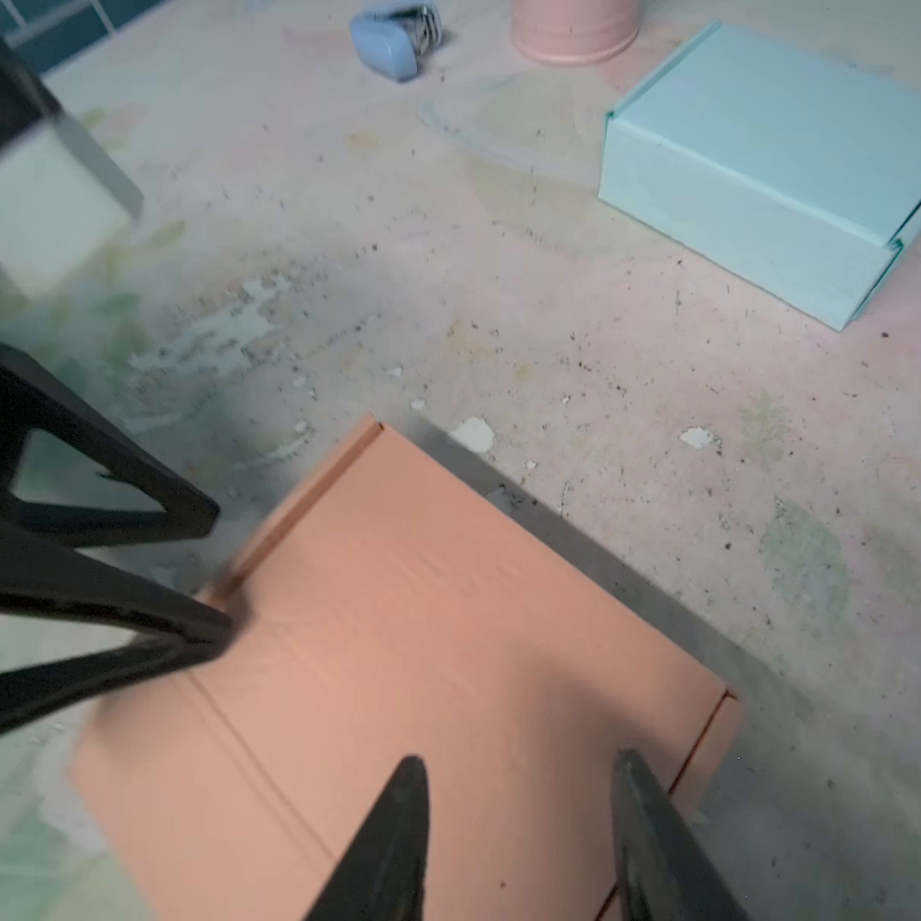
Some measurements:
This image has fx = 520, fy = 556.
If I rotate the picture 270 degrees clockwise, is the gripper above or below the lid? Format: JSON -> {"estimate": "below"}
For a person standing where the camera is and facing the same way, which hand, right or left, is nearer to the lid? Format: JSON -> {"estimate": "right"}
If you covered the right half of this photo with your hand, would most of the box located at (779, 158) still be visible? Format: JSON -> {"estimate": "no"}
